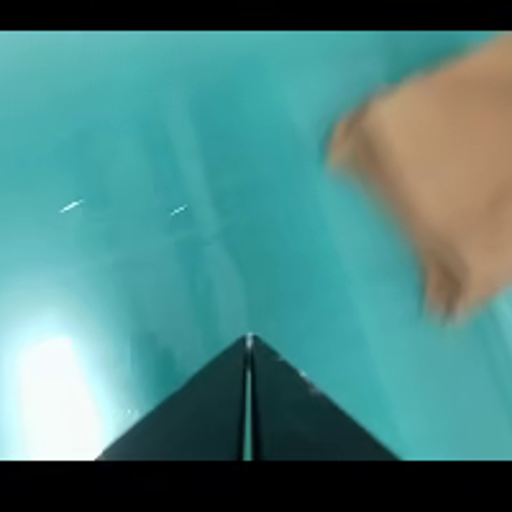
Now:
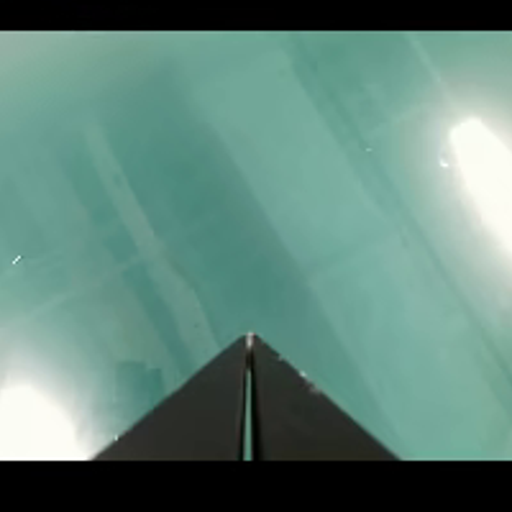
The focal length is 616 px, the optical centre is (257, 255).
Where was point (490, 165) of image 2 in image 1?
out of view
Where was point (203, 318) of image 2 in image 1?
[342, 304]
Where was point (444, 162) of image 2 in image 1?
out of view
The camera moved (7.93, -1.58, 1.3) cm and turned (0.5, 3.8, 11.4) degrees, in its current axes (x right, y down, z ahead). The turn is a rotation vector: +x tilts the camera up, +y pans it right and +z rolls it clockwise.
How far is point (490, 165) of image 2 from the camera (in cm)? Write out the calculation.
Match in image 1: out of view, so can't triangulate
Depth ≈ 50.7 cm
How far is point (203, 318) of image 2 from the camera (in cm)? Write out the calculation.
Match in image 1: (342, 304)
Lens distortion: small
With the camera's turn undone = (342, 304) rotated by (-0.5, -3.8, -11.4) degrees = (309, 295)
Disparity in x = 309 - 203 = 106 px
Pixels from centre = 309 - 257 = 52 px
Depth = (focal length · move right - pixels from centre · move ahead) / disparity = (616 · 7.93 - 52 · 1.3) / 106 = (4884.88 - 67.6) / 106 = 4817.28 / 106 = 45.4 cm
